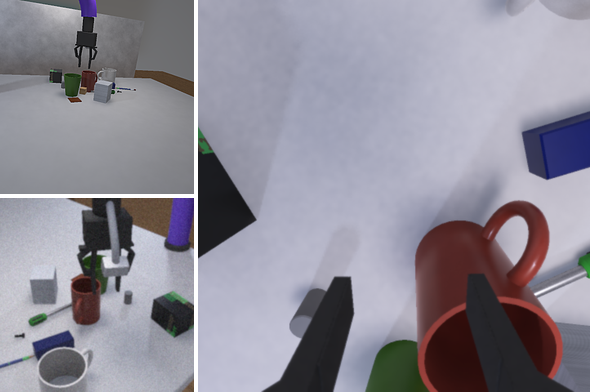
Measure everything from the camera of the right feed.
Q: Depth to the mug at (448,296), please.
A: 12.5 centimeters
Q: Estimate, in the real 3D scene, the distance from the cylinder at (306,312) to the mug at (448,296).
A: 12.1 centimeters
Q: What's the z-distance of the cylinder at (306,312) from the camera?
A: 19.9 centimeters
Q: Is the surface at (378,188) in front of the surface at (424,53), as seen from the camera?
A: nope
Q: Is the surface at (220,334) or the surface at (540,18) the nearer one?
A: the surface at (540,18)
